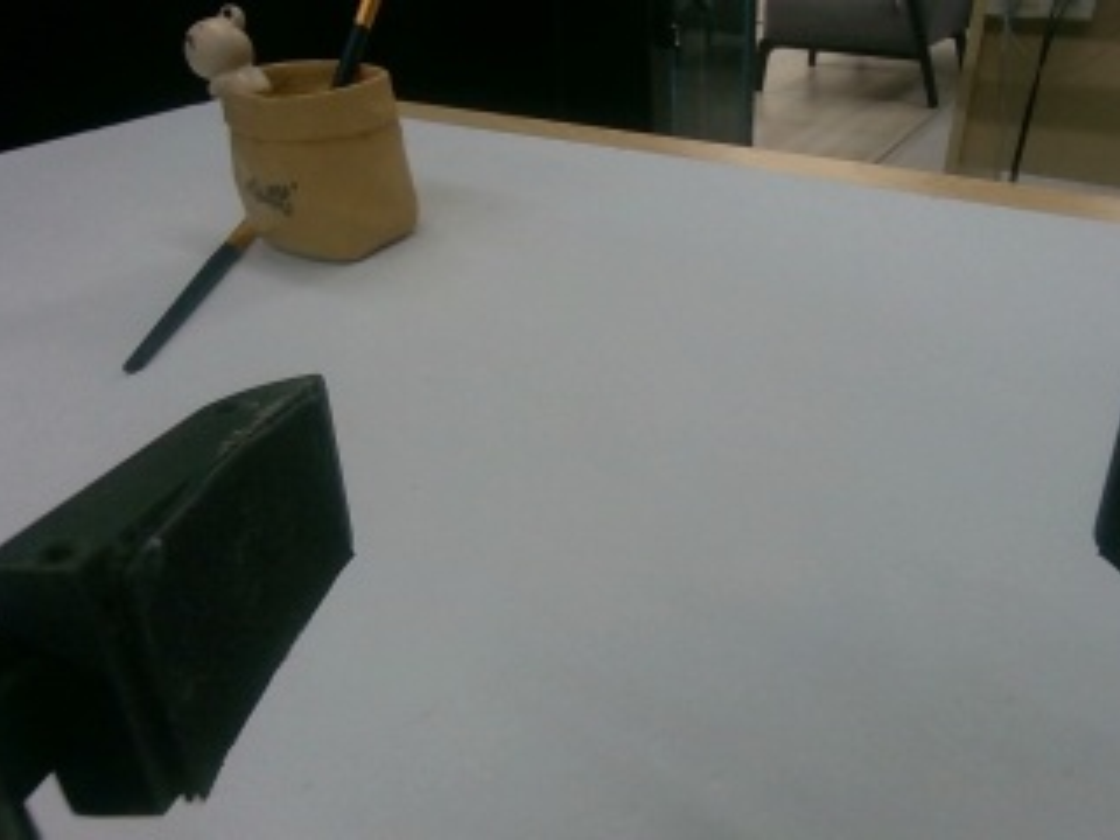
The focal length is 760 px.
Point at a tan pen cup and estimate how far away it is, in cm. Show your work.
Pixel: (320, 166)
Endpoints: (235, 179), (399, 143)
Apparent size = sqrt((399 - 235)^2 + (179 - 143)^2) = 168 px
Real size ≈ 7.8 cm
Depth = focal length * real size / apparent size = 760 * 7.8 / 168 = 35.3 cm
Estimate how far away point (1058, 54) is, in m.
1.32
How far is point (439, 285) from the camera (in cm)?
34.5
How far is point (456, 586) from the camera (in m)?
0.20
